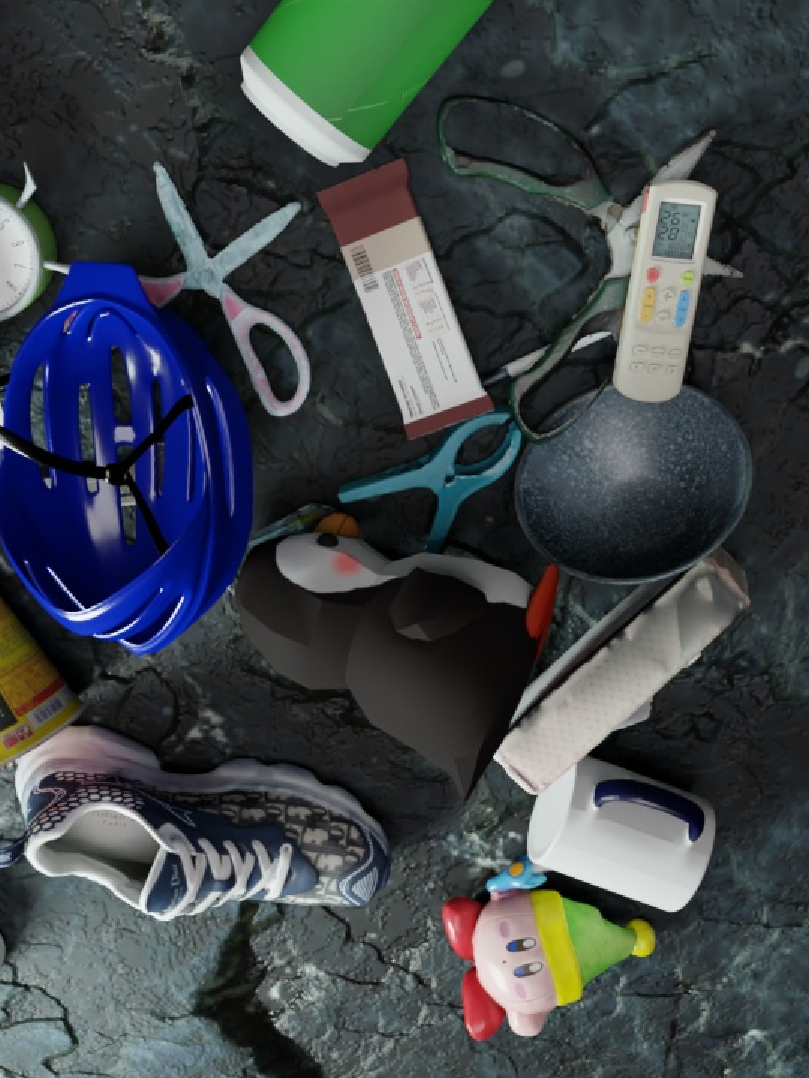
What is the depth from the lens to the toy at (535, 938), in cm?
96.3
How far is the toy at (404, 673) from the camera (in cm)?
82.3
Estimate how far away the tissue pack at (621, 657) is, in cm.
85.8
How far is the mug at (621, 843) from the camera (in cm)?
89.4
